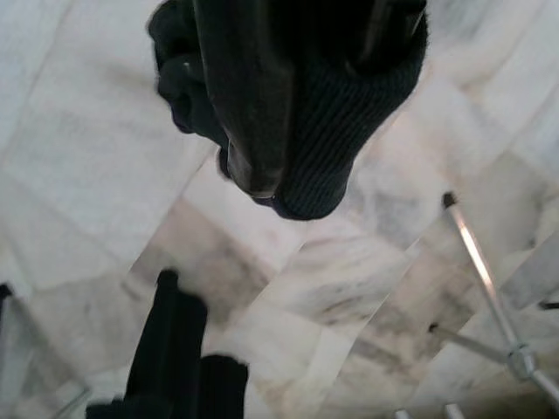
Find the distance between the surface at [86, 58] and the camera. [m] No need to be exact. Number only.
0.63

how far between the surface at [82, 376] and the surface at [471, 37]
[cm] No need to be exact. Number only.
128

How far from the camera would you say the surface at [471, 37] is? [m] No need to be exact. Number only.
0.65

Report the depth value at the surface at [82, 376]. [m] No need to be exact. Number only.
1.01

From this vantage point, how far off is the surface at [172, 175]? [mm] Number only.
743

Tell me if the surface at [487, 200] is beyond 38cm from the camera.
Yes.

